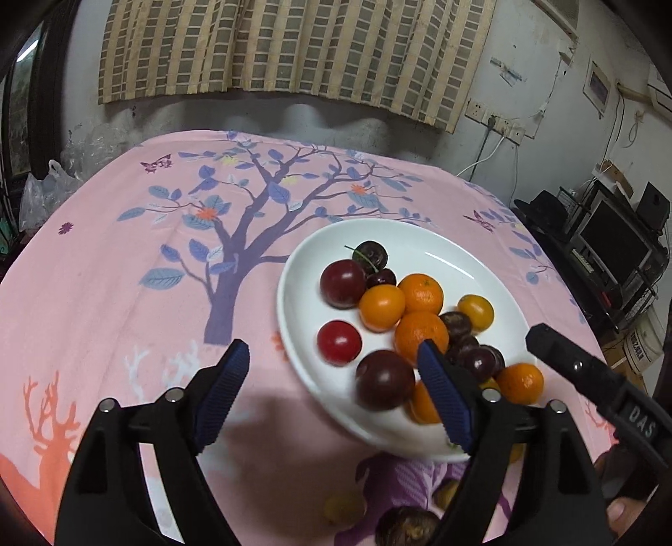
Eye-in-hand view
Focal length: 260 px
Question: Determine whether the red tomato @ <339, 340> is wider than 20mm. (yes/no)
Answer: Yes

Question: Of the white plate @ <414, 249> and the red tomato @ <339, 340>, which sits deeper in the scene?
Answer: The white plate

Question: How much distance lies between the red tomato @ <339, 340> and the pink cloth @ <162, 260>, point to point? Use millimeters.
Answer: 191mm

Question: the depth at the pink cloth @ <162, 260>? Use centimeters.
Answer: 22cm

